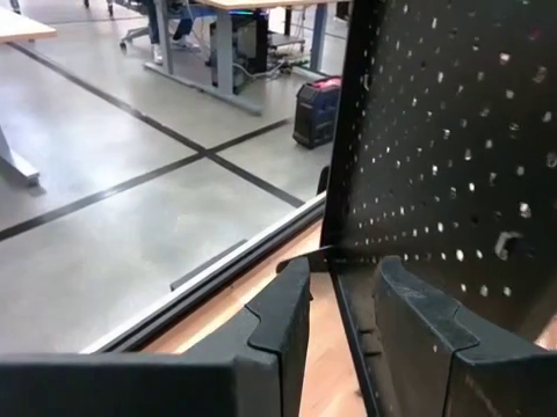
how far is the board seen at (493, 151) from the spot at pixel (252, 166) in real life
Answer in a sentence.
As the crow flies, the spot at pixel (252, 166) to the board seen at (493, 151) is 216 centimetres.
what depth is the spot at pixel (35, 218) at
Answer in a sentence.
The camera sees the spot at pixel (35, 218) at a depth of 182 centimetres.
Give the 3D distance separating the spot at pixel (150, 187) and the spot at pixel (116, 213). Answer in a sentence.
The spot at pixel (150, 187) and the spot at pixel (116, 213) are 26 centimetres apart.
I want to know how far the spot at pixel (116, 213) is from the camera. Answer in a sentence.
The spot at pixel (116, 213) lies at roughly 187 centimetres from the camera.
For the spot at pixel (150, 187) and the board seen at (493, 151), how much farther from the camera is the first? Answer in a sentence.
Compared with the board seen at (493, 151), the spot at pixel (150, 187) is farther from the lens by 191 centimetres.
